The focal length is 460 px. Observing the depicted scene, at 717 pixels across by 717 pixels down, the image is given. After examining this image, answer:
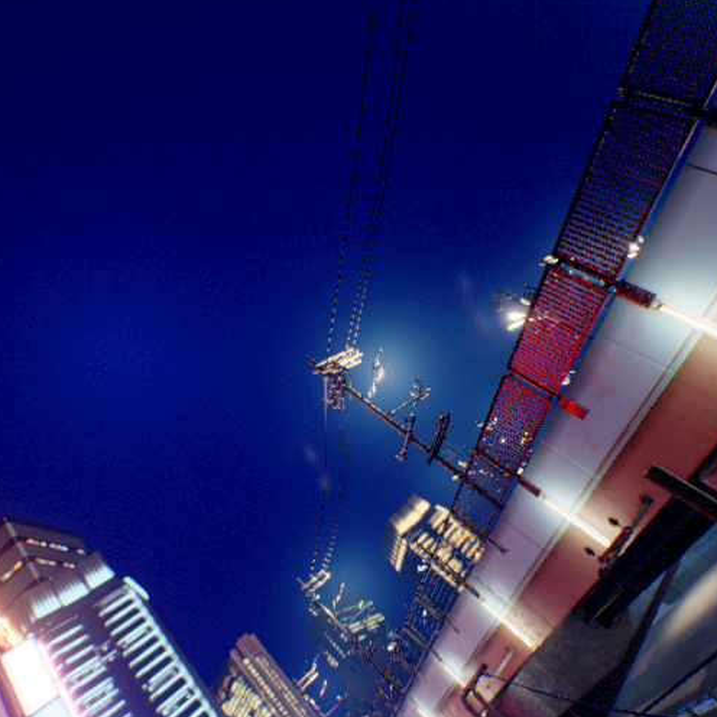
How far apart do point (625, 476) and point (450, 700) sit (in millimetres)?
13895

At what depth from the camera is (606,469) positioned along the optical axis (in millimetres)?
8806

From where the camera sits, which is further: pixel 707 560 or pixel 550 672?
pixel 707 560

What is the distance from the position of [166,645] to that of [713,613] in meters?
69.9

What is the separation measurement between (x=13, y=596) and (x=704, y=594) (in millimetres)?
99638

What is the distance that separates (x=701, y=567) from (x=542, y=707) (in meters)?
37.1

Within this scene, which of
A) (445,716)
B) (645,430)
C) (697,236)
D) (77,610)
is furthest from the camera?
(77,610)

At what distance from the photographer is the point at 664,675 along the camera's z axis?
3015 cm

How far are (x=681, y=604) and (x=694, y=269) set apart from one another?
4482 cm

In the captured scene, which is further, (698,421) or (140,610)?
(140,610)

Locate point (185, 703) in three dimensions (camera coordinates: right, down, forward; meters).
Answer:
(-23.68, 47.94, 61.40)

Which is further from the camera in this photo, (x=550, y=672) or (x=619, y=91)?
(x=550, y=672)

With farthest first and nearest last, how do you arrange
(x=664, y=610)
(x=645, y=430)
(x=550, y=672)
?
(x=664, y=610), (x=550, y=672), (x=645, y=430)

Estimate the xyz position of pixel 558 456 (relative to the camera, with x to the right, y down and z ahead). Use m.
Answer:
(4.31, 2.13, 9.49)

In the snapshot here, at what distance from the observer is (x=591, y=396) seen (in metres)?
8.52

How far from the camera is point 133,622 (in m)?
69.5

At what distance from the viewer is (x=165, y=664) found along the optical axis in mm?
65148

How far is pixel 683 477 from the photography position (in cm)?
778

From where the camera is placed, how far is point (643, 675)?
111 ft

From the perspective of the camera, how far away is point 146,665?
213 ft

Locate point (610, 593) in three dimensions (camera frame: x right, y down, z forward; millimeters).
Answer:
(7902, 7373, 13374)

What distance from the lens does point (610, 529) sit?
9.18m

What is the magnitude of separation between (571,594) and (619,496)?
348cm
